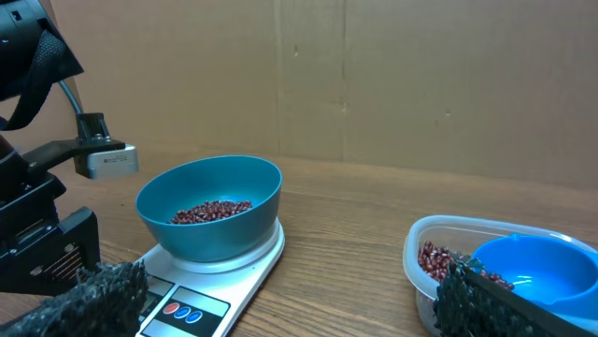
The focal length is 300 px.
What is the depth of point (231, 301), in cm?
30.0
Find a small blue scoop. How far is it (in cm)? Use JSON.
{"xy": [548, 268], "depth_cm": 27.5}
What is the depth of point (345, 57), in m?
0.578
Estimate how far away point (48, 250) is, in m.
0.200
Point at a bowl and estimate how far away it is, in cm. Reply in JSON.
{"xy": [234, 178], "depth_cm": 43.4}
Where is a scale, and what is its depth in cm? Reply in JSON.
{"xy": [202, 294], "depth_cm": 30.9}
